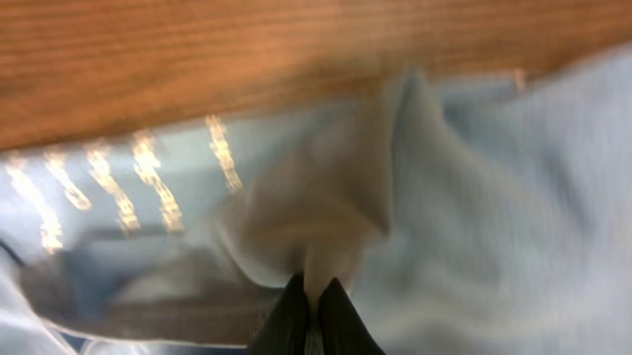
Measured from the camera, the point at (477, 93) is twelve centimetres away.
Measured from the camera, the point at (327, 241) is fourteen centimetres away.
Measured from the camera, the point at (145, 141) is fourteen centimetres away.
